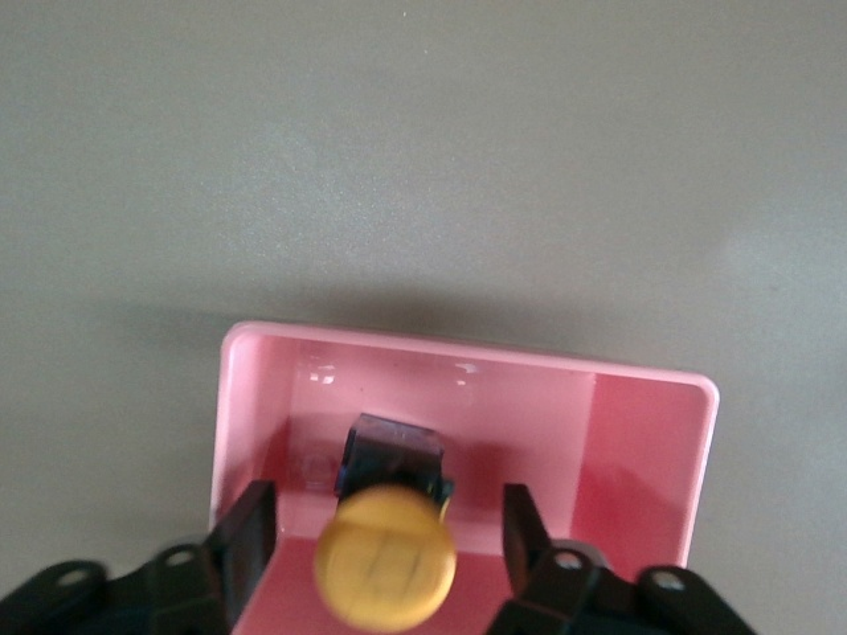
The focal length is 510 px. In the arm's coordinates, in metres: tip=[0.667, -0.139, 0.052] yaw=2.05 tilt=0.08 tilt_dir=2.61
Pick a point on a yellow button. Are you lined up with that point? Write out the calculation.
Yellow button: at (385, 557)
Going straight down, the gripper lands at: (393, 505)
Gap right in the image: about -0.002 m
Gap up in the image: about -0.001 m
Image right, in the arm's axes = (cos(yaw), sin(yaw)) = (cos(2.05), sin(2.05)) = (-0.461, 0.887)
Image up, in the arm's axes = (-sin(yaw), cos(yaw)) = (-0.887, -0.461)
Move = gap right * image right + gap up * image up = -0.002 * (-0.461, 0.887) + (-0.001) * (-0.887, -0.461) = (0.002, -0.001) m
New position = tip + move = (0.667, -0.139) + (0.002, -0.001) = (0.669, -0.140) m
Length of the move = sqrt(0.002^2 + (-0.001)^2) = 0.002 m
Lined up (within 0.02 m)? 0.002 < 0.02, so yes
